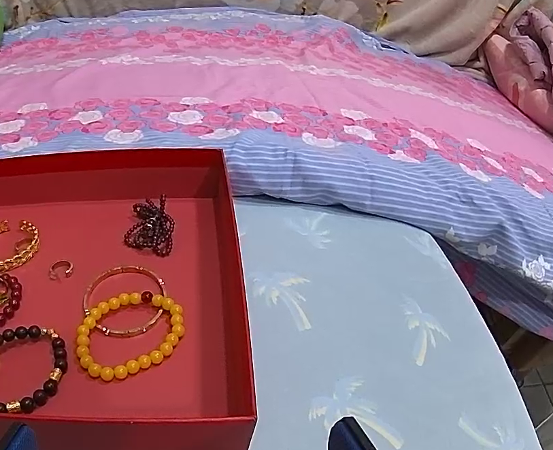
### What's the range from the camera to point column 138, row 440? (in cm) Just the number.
14.8

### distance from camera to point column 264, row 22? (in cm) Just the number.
93.9

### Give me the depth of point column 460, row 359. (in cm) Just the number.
26.0

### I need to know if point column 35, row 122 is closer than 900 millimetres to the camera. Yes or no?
Yes

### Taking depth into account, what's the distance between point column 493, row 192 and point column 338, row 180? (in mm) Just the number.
187

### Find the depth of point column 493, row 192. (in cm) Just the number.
41.4

